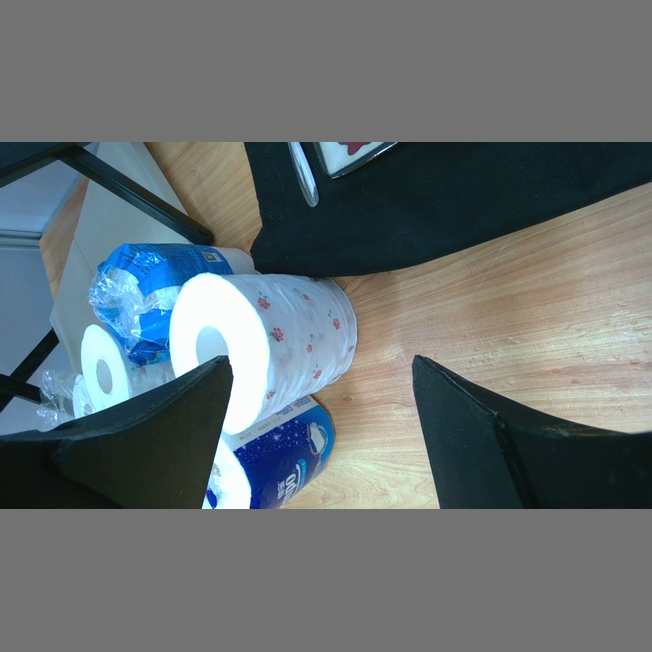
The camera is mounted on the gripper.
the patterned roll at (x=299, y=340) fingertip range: 0.074 m
